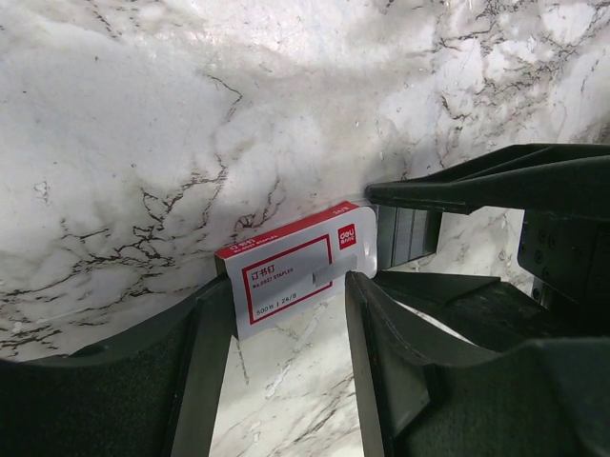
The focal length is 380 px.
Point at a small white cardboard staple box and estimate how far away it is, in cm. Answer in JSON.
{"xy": [289, 268], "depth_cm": 15.4}
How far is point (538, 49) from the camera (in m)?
0.239
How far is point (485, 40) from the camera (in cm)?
20.5
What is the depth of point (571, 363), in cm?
3.2
